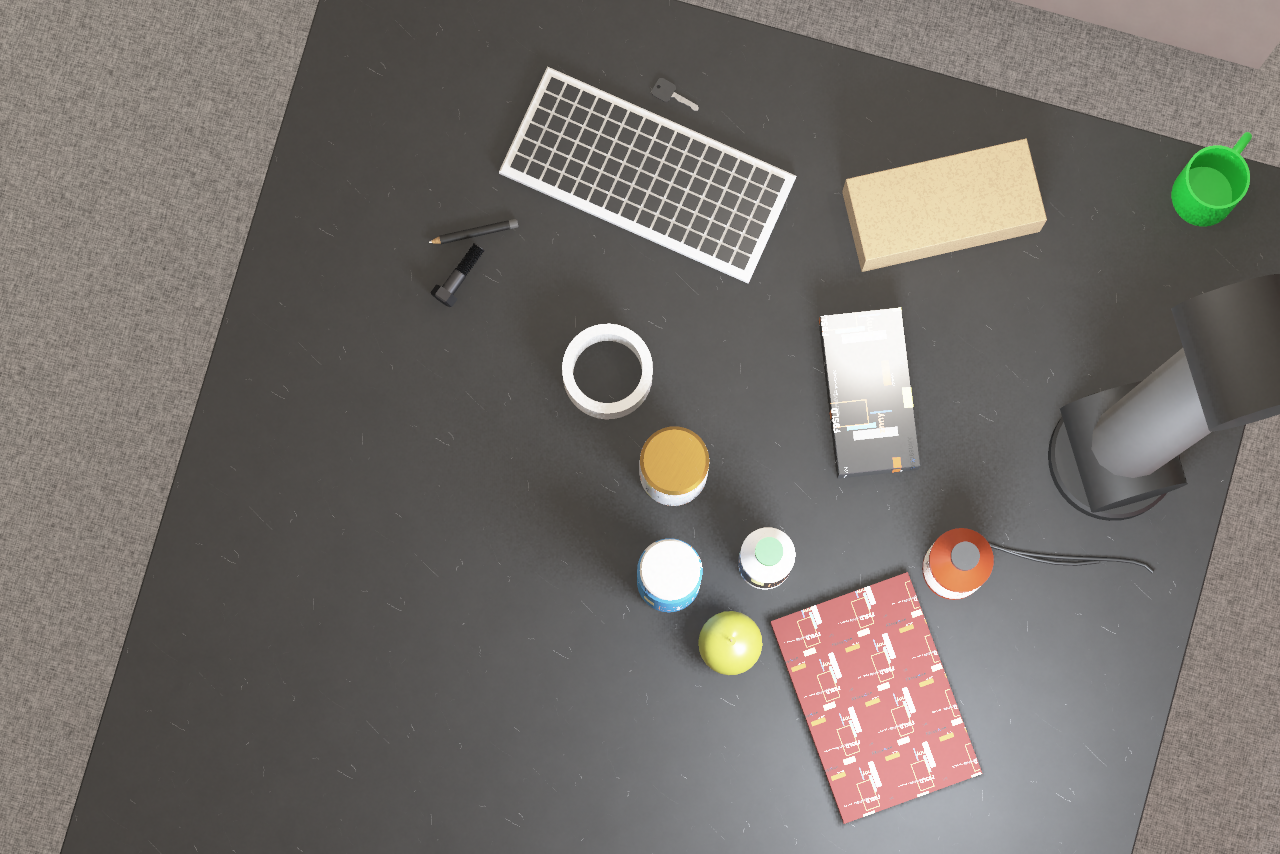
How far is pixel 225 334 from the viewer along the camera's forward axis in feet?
13.037

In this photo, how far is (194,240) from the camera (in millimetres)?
4912

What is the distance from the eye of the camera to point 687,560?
12.472 feet

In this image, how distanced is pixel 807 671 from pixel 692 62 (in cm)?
68.8

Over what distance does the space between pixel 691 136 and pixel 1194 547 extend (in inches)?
28.00

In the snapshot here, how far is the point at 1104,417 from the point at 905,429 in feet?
0.808

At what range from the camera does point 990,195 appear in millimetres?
3923

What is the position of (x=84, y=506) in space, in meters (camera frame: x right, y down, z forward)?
(-0.746, 0.107, 4.864)

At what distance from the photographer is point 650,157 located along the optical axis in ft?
13.071

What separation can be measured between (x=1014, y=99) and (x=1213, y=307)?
0.825 m

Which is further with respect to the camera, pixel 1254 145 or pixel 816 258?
pixel 1254 145

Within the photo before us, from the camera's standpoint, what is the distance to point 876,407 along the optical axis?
392.8 cm

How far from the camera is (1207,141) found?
4934 millimetres

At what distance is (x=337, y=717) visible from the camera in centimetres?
391.9

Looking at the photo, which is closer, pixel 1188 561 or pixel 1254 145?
pixel 1188 561

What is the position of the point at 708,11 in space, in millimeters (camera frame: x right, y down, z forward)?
(76, -462, 4023)

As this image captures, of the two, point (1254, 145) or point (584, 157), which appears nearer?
point (584, 157)
